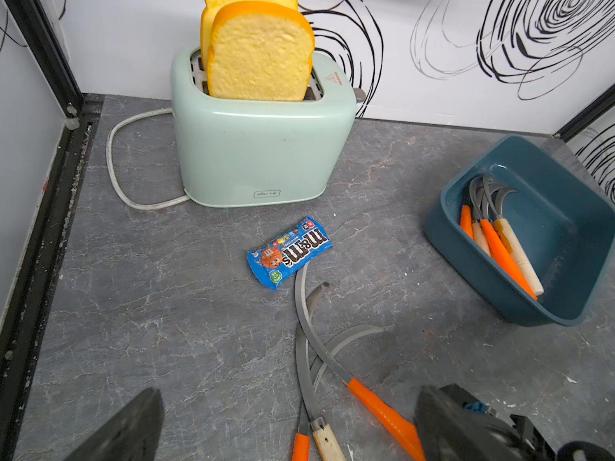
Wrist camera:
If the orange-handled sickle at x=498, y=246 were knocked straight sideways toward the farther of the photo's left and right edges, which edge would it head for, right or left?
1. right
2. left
2

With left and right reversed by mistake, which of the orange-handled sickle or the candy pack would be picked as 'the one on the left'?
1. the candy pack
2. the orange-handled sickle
2

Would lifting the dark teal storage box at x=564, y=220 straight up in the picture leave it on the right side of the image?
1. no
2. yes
2

